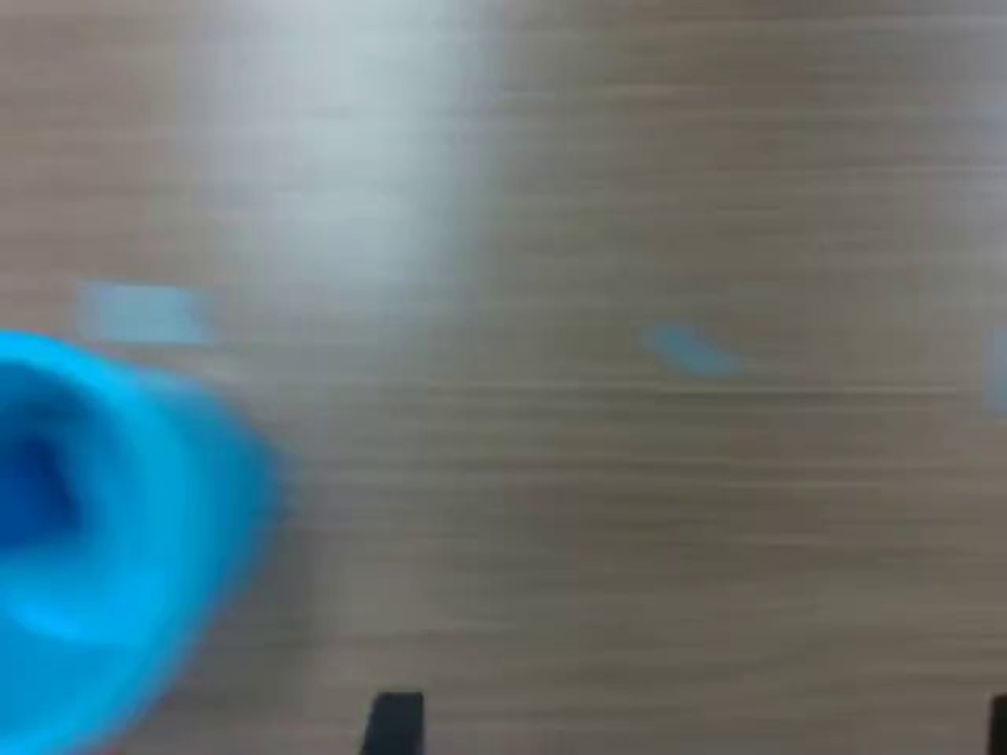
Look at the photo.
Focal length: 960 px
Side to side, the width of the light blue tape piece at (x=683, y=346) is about 1 centimetre.
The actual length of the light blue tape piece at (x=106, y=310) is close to 4 centimetres.
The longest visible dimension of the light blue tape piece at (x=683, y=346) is 3 centimetres.
